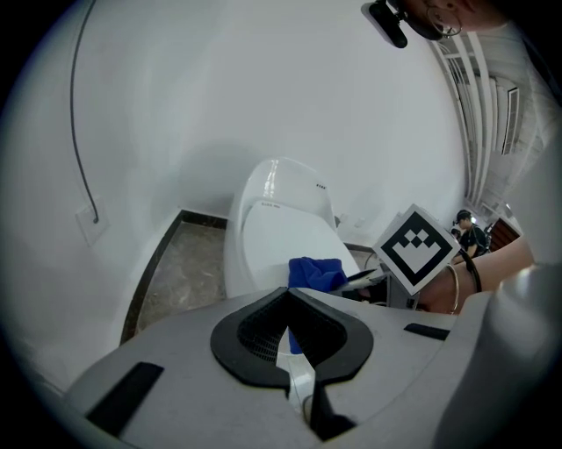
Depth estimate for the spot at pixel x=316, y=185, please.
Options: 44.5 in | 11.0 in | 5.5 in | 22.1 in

22.1 in

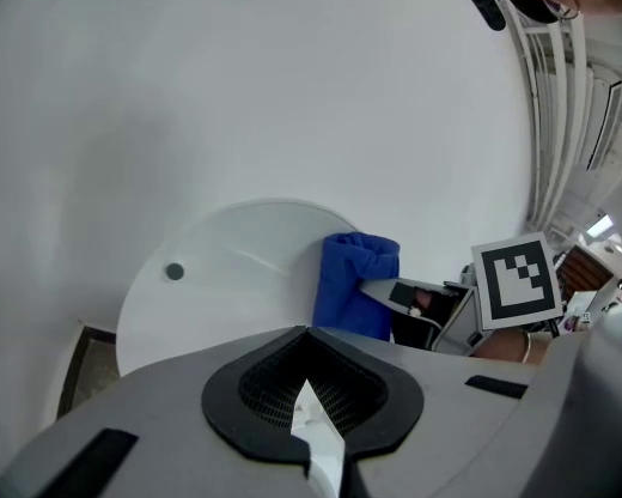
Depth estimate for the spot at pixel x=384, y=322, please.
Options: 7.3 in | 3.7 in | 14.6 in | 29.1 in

7.3 in

